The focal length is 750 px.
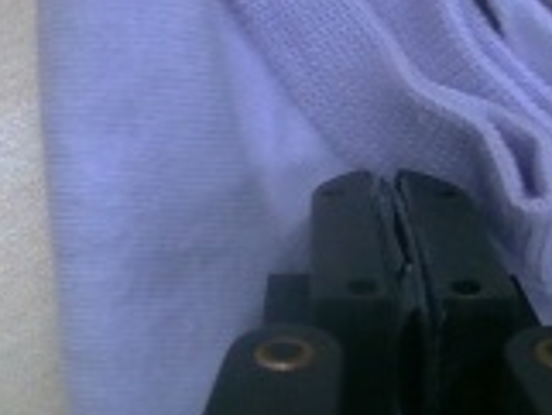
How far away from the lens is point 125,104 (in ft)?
0.277

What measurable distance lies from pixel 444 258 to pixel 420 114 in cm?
2.0

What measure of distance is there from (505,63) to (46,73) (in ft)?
0.175

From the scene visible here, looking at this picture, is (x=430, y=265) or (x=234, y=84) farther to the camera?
(x=234, y=84)

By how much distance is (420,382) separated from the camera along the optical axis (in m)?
0.078

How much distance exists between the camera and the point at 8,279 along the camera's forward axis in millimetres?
114

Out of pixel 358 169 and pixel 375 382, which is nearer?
pixel 375 382

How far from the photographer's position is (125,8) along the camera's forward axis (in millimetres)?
84

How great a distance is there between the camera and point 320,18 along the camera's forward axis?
93mm

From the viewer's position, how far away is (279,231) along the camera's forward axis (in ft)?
0.322

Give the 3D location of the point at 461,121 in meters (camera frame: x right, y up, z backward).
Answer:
(0.022, 0.010, -0.085)

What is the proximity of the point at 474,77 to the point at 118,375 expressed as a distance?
55 millimetres

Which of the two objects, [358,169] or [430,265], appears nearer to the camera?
[430,265]

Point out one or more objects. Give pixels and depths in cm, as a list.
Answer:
- folded cloth (272,121): 9.8 cm

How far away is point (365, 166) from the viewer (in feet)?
0.323

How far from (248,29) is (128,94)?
21 millimetres

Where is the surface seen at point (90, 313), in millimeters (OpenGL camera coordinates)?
(-22, -12, -89)

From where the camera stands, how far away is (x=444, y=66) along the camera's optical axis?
88 millimetres
